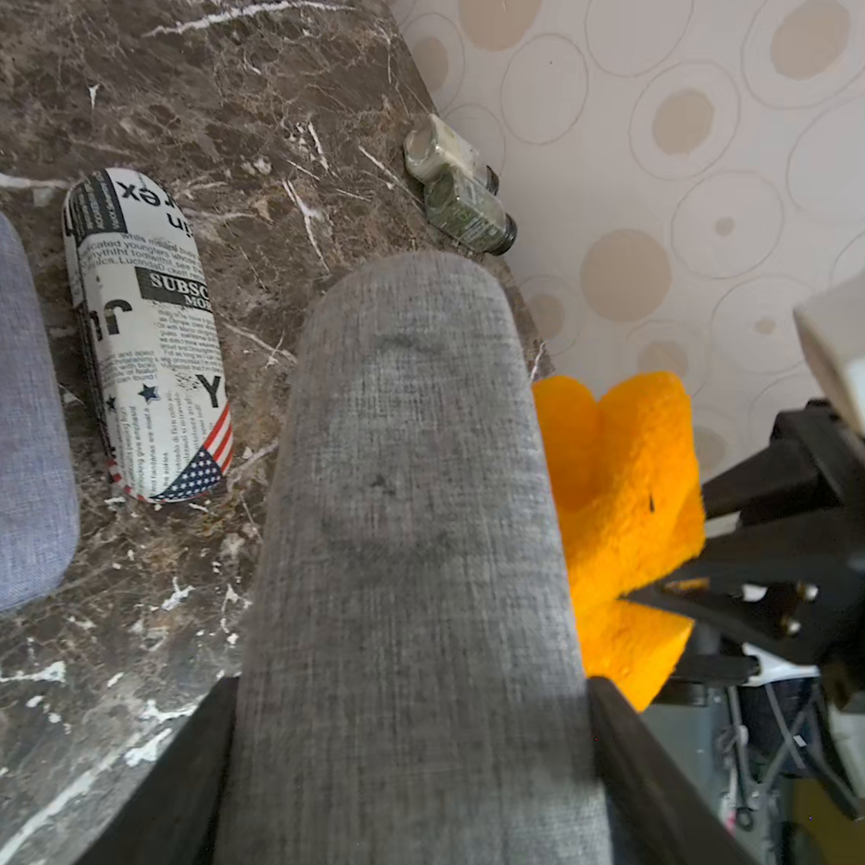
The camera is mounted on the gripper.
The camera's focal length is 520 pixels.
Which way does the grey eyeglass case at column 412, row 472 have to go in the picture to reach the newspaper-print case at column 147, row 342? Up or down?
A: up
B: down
A
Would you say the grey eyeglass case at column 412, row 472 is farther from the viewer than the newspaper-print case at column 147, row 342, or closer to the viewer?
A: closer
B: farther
A
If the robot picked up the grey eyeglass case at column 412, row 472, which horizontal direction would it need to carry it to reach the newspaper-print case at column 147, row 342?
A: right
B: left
B
